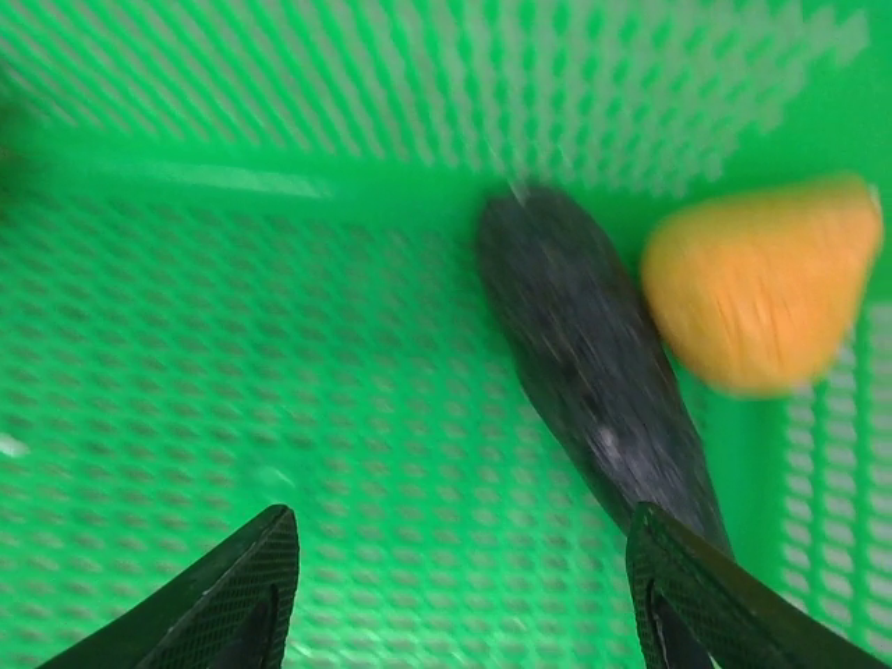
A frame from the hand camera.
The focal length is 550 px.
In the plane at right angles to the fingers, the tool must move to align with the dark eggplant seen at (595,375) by 3.5 cm right and 0.2 cm up.
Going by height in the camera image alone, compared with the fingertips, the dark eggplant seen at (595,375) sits higher.
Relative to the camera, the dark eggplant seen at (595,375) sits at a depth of 14.1 cm.
